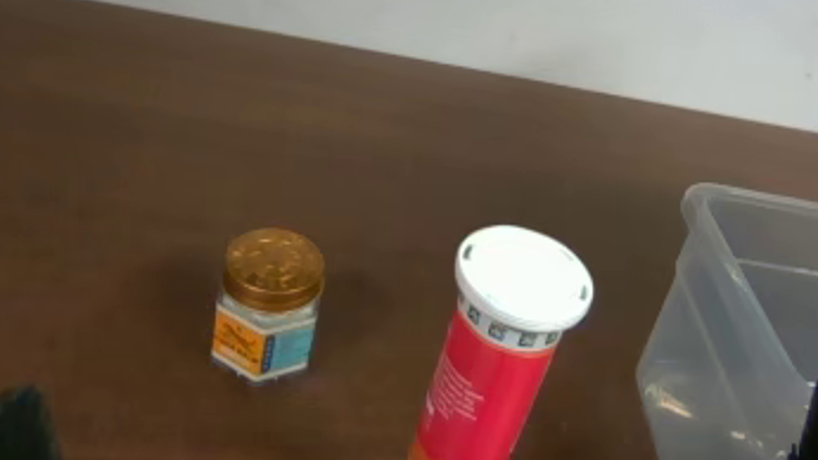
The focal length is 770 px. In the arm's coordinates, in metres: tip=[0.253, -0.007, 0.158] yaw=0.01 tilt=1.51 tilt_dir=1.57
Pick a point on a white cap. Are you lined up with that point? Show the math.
White cap: pixel (525, 280)
Where the gripper would land if lowered vertically: below the image
Gap right in the image ≈ 0.030 m
Gap up in the image ≈ 0.076 m
Image right, in the arm's axes = (cos(yaw), sin(yaw)) = (cos(0.01), sin(0.01)) = (1.000, 0.010)
Image up, in the arm's axes = (-sin(yaw), cos(yaw)) = (-0.010, 1.000)
Move = gap right · image right + gap up · image up = 0.030 · (1.000, 0.010) + 0.076 · (-0.010, 1.000) = (0.029, 0.076) m
Target = tip + move = (0.253, -0.007) + (0.029, 0.076) = (0.282, 0.069) m
Length of the move = √(0.029² + 0.076²) = 0.081 m
Lined up (within 0.02 m)? 0.081 ≥ 0.02, so no
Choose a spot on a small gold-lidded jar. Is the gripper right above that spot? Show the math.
Small gold-lidded jar: pixel (271, 304)
Where the gripper would land if lowered vertically: below the image
Gap right in the image ≈ -0.033 m
Gap up in the image ≈ 0.159 m
Image right, in the arm's axes = (cos(yaw), sin(yaw)) = (cos(0.01), sin(0.01)) = (1.000, 0.010)
Image up, in the arm's axes = (-sin(yaw), cos(yaw)) = (-0.010, 1.000)
Move = gap right · image right + gap up · image up = -0.033 · (1.000, 0.010) + 0.159 · (-0.010, 1.000) = (-0.035, 0.159) m
Target = tip + move = (0.253, -0.007) + (-0.035, 0.159) = (0.218, 0.152) m
Length of the move = √((-0.035)² + 0.159²) = 0.163 m
Lined up (within 0.02 m)? 0.163 ≥ 0.02, so no
